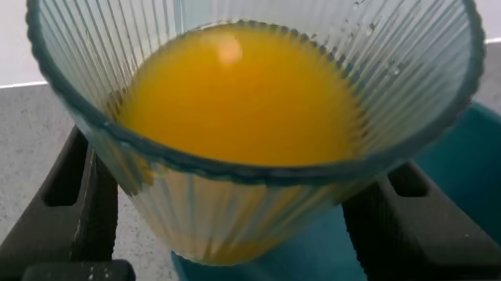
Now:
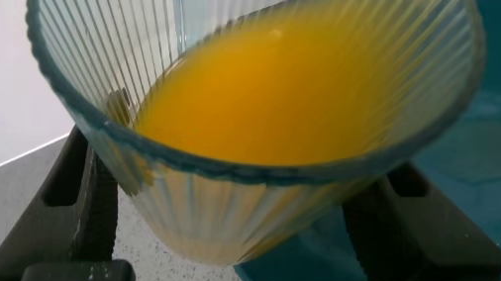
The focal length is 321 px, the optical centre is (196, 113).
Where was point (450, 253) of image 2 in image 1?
on the gripper
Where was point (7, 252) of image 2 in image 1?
on the gripper
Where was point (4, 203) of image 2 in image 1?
out of view
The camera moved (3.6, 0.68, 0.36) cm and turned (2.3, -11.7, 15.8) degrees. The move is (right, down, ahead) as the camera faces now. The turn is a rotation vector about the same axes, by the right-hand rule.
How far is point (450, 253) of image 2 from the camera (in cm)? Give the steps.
In image 1: it moves with the camera, so can't triangulate
Depth by eye ≈ 6.3 cm
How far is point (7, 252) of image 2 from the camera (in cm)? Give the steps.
In image 1: it moves with the camera, so can't triangulate
Depth by eye ≈ 6.4 cm
